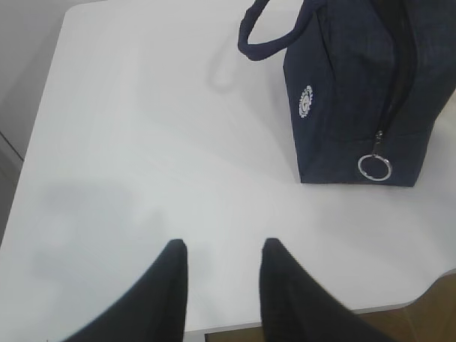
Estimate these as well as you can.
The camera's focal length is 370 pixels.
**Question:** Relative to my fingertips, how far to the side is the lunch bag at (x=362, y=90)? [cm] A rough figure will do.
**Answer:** 12 centimeters to the right

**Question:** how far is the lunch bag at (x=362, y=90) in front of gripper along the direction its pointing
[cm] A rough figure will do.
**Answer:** Roughly 21 centimeters

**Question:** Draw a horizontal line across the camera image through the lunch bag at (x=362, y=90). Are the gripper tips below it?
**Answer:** Yes

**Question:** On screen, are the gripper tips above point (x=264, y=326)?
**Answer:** Yes

